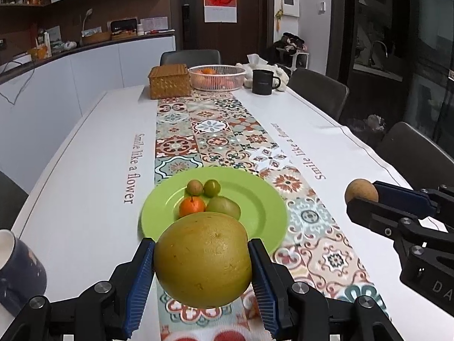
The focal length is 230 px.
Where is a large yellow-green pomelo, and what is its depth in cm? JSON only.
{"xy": [203, 260], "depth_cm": 9.2}
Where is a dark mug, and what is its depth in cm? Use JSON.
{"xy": [9, 270], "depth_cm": 19.2}
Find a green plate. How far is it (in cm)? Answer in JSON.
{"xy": [257, 207], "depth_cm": 36.8}
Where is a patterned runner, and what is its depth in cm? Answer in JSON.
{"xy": [215, 132], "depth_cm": 60.2}
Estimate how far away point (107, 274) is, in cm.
28.4
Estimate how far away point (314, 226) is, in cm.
33.8
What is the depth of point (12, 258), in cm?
19.9
